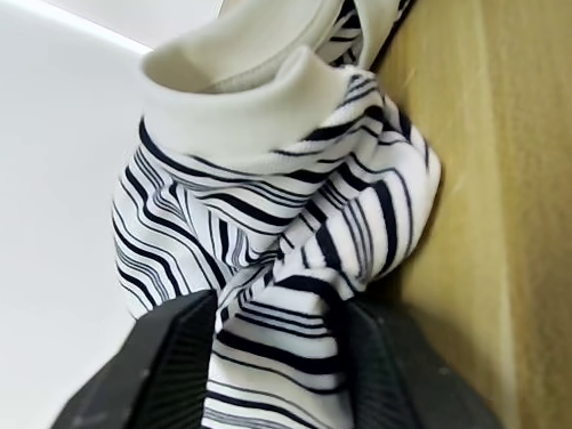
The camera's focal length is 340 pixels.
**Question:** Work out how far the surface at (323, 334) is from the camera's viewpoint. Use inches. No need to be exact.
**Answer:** 3 inches

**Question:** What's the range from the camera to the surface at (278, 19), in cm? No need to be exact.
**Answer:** 11 centimetres

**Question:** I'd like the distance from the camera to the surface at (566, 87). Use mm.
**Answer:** 78 millimetres

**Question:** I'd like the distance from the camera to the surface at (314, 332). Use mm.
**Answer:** 82 millimetres

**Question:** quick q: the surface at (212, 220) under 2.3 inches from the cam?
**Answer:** no

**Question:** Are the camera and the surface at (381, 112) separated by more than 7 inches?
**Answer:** no

